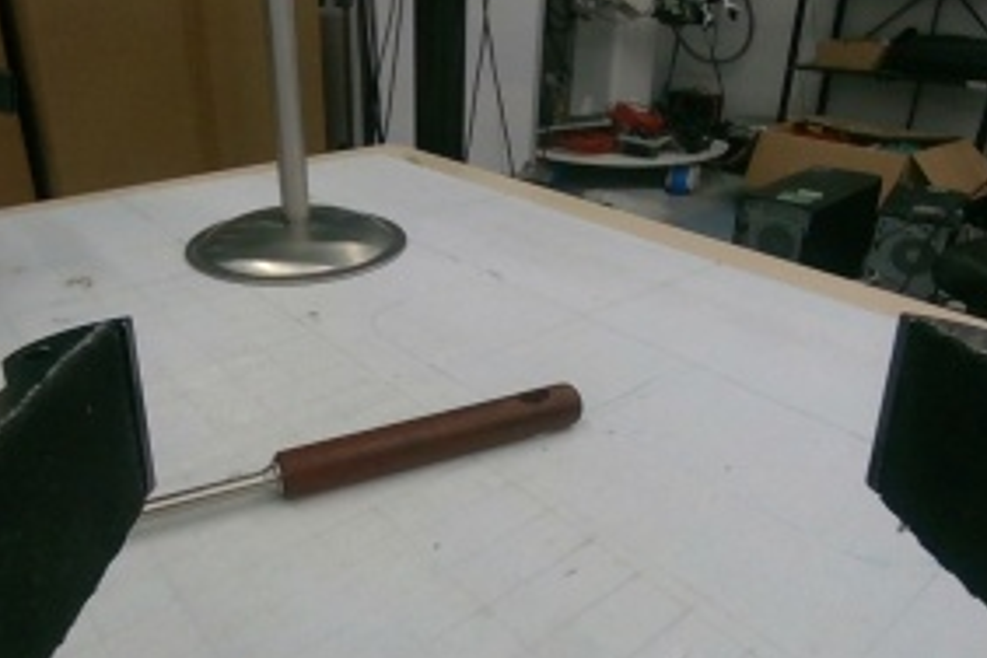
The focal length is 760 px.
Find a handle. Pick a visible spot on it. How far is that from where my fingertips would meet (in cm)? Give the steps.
Where the fingertips would meet: at (486, 358), depth ~ 11.2 cm
Handle: at (327, 463), depth ~ 26.9 cm
Forward = object depth - fingertip depth = 26.9 - 11.2 = 15.7 cm
Right of the fingertips ~ -4.4 cm
Down from the fingertips ~ 4.7 cm
Straight-line distance = sqrt(forward**2 + right**2 + down**2) = sqrt(15.7**2 + (-4.4)**2 + 4.7**2) = 17.0 cm
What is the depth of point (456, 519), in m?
0.259
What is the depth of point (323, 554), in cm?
24.5
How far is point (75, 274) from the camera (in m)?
0.472
